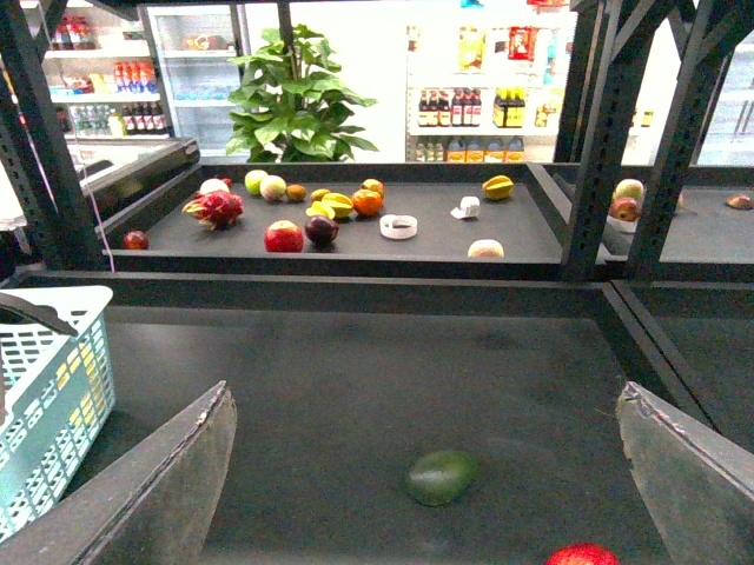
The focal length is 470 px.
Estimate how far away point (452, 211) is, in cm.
136.4
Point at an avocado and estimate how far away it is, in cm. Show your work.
Location: (443, 476)
Endpoints: (420, 503), (459, 451)
Span in pixels = √((459 − 420)² + (503 − 451)²) = 65 px
True span ≈ 7.7 cm
Depth = focal length × true span / span in pixels = 470 × 7.7 / 65 = 55.7 cm
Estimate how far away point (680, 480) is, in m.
0.080
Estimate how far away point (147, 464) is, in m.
0.074
